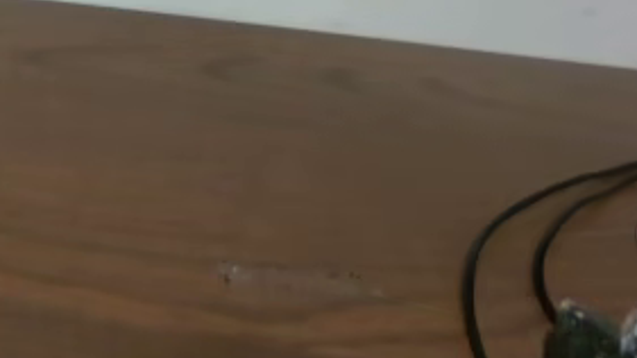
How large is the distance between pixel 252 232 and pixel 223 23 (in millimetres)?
268

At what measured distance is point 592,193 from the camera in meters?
0.494

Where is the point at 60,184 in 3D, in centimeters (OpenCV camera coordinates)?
(-14.2, 0.4, 38.9)

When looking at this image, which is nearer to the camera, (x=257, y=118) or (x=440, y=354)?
(x=440, y=354)

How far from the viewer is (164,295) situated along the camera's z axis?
1.116ft

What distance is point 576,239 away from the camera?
448 mm

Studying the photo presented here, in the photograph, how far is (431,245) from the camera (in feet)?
1.363

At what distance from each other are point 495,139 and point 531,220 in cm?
9.1

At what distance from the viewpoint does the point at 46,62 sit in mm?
499

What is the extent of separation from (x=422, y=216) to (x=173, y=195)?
140 millimetres

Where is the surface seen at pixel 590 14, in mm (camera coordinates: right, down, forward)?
(214, -134, 643)

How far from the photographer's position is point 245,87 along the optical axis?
1.713ft

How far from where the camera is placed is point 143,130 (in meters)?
0.452

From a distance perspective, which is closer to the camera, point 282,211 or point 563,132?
point 282,211

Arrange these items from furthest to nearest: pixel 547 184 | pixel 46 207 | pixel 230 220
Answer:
1. pixel 547 184
2. pixel 230 220
3. pixel 46 207

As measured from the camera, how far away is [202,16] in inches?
23.99

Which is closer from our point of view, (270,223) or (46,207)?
(46,207)

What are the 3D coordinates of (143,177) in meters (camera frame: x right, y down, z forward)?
(-0.099, 0.000, 0.411)

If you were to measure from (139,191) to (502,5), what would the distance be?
14.43 inches

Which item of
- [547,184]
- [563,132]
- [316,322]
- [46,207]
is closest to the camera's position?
[316,322]

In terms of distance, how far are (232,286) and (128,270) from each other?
0.166ft

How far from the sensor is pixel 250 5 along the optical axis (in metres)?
0.608

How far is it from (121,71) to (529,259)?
0.937ft
